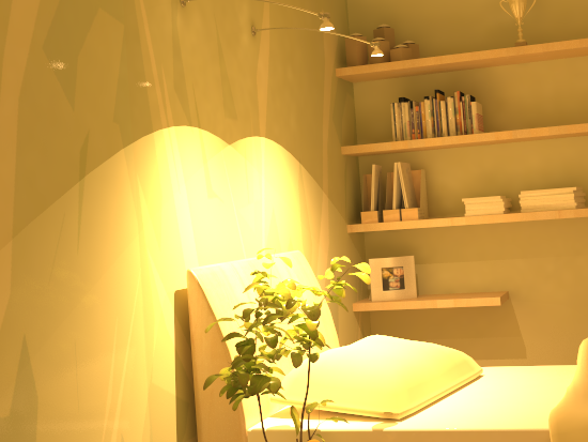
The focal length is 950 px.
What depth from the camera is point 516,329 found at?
190 inches

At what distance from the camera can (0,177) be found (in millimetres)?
2278

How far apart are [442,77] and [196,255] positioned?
2.22 metres

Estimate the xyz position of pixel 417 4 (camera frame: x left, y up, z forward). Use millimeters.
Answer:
(-654, 1144, 4965)

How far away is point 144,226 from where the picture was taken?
9.52ft

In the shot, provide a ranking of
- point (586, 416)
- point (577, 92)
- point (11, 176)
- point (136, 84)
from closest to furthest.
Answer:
point (11, 176)
point (586, 416)
point (136, 84)
point (577, 92)

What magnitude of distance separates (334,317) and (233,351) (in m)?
1.55

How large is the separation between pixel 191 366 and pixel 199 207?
0.54 metres

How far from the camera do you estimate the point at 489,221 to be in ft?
15.0

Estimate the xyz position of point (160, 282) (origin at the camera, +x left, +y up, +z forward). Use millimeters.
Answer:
(411, -188, 2972)

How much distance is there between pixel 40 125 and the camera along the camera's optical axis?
7.99 feet

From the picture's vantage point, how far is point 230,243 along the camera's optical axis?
3.47 m

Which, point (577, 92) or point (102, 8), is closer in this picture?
point (102, 8)

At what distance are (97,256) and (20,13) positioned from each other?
681 millimetres

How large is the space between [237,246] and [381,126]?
177 centimetres

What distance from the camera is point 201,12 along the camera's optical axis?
3.37 m

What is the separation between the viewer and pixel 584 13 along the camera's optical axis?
4.67m

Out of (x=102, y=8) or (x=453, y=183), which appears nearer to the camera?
(x=102, y=8)

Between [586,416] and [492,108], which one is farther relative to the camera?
[492,108]

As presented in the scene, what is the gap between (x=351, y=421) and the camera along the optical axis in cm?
297

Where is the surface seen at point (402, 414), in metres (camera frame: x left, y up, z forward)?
(-0.33, -0.59, 2.92)

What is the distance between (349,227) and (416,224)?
1.15 ft

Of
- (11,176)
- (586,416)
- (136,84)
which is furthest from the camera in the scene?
(136,84)
